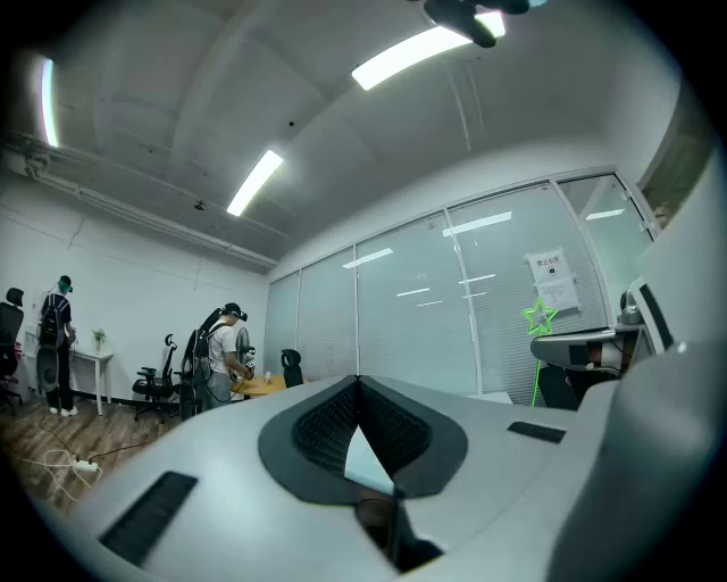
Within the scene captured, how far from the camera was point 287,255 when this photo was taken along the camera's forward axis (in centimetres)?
317.6

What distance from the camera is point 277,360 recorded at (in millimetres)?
2669

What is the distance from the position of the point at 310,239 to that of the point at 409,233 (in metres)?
1.775

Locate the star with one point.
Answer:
[539, 317]

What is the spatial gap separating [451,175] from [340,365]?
98.66 inches

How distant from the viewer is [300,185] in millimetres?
2615

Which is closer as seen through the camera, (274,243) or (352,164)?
(352,164)

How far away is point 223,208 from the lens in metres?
2.040

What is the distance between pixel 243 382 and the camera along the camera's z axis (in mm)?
1560

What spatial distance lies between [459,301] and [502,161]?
1.603m

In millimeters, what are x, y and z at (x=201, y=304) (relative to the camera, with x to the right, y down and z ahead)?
(-2881, 236, 2431)

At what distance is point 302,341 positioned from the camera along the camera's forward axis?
7.780 feet

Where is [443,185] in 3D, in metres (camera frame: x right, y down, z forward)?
(0.900, -1.162, 1.624)

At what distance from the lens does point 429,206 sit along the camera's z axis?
1674 mm

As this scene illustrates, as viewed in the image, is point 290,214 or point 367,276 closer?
point 367,276

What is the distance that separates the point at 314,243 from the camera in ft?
8.947

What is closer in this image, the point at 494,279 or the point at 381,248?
the point at 494,279

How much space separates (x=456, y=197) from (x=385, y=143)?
1356mm
